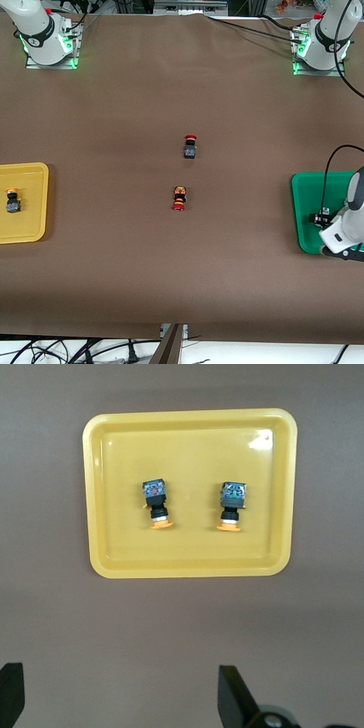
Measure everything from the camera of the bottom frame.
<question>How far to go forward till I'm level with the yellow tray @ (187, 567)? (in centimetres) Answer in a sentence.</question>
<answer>The yellow tray @ (187, 567) lies ahead of the gripper tips, along the gripper axis, by 40.1 centimetres.</answer>
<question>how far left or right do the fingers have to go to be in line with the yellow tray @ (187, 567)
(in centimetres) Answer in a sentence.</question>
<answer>The lateral move that lines the hand up with the yellow tray @ (187, 567) is 8.4 centimetres to the right.</answer>
